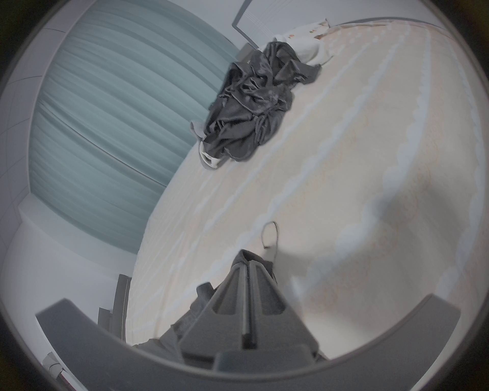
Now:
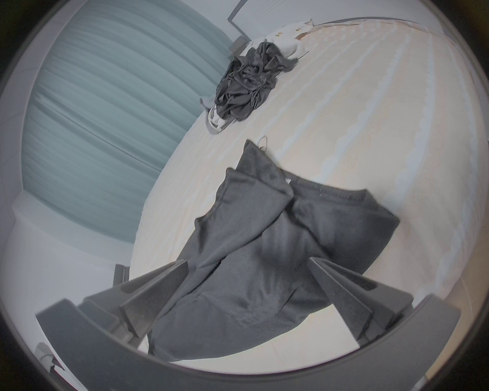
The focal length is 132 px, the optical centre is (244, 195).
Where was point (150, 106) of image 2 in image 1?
[152, 119]
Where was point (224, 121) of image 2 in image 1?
[218, 159]
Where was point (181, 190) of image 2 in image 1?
[171, 237]
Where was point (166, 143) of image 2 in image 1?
[170, 158]
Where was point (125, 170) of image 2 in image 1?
[128, 183]
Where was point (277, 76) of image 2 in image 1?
[294, 90]
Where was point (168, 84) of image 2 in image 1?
[171, 95]
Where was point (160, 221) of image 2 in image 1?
[153, 261]
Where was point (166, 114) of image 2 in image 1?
[170, 127]
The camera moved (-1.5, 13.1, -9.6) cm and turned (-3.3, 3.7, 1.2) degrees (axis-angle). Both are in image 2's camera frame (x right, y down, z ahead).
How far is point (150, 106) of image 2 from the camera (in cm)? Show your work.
Same point in image 1: (152, 119)
Lens distortion: too large to triangulate
Depth ~ 105.3 cm
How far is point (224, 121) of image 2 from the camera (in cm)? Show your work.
Same point in image 1: (218, 159)
Lens distortion: too large to triangulate
Depth ~ 38.0 cm
